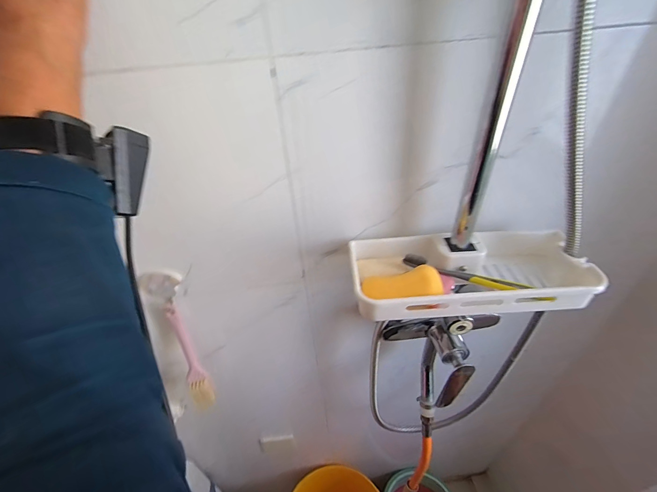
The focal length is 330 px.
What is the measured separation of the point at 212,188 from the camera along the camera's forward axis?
1.276 feet

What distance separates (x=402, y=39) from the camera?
304mm

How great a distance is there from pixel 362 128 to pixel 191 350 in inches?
16.62

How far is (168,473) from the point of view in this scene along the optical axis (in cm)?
19.0

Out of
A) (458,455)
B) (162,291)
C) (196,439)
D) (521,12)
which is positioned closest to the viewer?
(521,12)

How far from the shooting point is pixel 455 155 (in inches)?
15.14

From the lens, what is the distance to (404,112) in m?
0.352

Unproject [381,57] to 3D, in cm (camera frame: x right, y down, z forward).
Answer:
(5.1, -18.1, 31.3)

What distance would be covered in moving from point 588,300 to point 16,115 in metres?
0.527

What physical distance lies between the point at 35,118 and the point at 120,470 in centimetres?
21.0

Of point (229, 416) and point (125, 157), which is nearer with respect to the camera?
point (125, 157)

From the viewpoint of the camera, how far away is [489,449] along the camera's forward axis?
1263 millimetres

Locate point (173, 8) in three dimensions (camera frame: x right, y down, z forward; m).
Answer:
(-0.127, -0.194, 0.266)

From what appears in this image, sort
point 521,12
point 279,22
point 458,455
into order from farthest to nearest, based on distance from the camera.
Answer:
1. point 458,455
2. point 279,22
3. point 521,12

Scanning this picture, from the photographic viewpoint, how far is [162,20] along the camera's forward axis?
0.884 ft

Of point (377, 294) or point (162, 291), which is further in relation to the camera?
point (162, 291)

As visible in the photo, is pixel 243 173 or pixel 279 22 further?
pixel 243 173

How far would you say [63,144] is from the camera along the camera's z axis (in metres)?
0.204

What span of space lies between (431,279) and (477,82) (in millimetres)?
203

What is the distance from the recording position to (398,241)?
0.419 metres

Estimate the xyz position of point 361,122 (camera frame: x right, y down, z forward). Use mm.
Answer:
(35, -133, 352)

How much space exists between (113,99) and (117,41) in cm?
4.7

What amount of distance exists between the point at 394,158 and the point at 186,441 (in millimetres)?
1025
